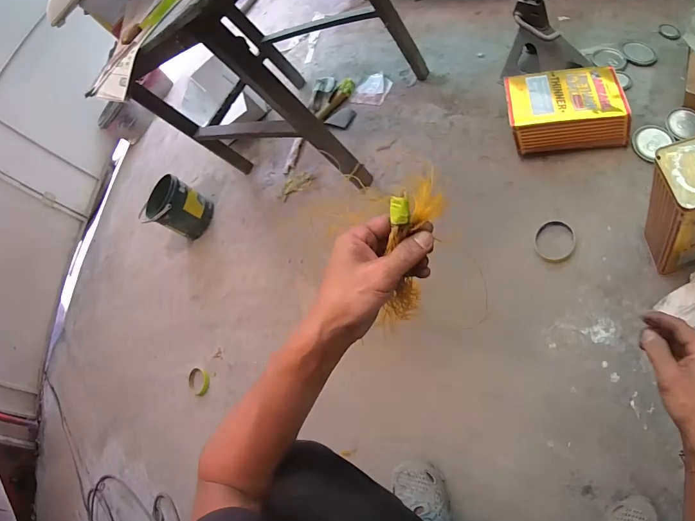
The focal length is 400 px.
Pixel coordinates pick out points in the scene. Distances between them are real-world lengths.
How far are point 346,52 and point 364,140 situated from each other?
506 millimetres

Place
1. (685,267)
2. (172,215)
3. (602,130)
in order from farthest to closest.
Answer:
(172,215) > (602,130) > (685,267)

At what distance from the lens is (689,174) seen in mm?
360

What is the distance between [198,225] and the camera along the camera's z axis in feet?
4.355

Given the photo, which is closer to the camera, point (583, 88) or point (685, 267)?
point (685, 267)

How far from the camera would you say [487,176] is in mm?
791

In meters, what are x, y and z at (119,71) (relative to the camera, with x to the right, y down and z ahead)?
(-0.467, -0.368, 0.622)

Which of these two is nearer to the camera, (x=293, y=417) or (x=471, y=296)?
(x=293, y=417)

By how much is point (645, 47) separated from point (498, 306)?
2.619 feet

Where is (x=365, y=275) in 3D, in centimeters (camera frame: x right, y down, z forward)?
(1.5, 1.2, 31.6)

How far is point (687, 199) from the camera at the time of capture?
35.2 centimetres

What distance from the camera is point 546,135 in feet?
2.208

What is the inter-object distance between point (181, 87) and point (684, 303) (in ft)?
9.832

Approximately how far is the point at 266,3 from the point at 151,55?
1.935 m

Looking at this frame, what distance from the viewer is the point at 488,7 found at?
3.488 ft

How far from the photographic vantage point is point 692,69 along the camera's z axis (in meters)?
0.463

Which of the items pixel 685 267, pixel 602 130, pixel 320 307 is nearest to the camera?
pixel 320 307

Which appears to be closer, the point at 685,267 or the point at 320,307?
the point at 320,307

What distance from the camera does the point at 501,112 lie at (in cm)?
85.0

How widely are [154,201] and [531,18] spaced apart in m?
1.270

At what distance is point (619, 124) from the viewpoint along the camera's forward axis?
1.950ft

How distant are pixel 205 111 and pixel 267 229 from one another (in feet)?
2.072

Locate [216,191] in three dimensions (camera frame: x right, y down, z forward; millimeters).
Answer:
(-500, -258, 1425)
